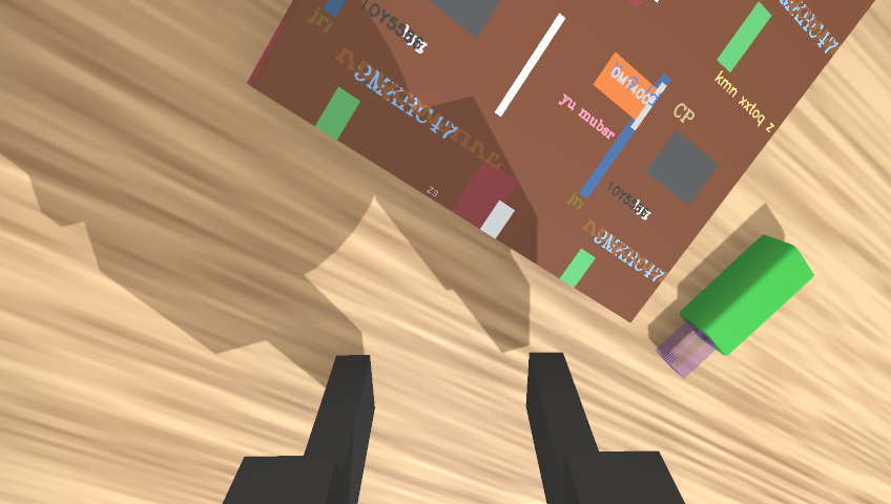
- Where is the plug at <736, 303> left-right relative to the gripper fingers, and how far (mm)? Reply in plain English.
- 92 mm to the right or so.
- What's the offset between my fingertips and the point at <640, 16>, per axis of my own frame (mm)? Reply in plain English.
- Travel 47 mm to the right, 100 mm up and 15 mm forward.
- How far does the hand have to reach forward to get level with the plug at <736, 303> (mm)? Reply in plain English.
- Roughly 18 mm ahead of the tips.
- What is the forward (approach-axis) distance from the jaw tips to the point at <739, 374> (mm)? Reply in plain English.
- It's 33 mm.
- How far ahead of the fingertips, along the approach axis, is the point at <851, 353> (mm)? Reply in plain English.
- Roughly 44 mm ahead of the tips.
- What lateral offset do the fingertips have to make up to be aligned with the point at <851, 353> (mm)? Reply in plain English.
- Approximately 161 mm to the right.
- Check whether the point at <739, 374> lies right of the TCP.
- yes
